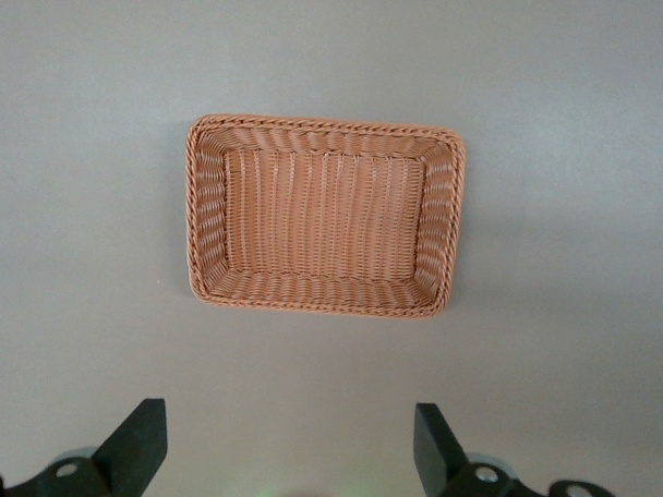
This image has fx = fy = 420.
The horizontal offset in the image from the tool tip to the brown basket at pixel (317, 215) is one centimetre right.
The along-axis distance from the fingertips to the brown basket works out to forty-four centimetres.
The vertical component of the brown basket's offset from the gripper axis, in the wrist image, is ten centimetres up.
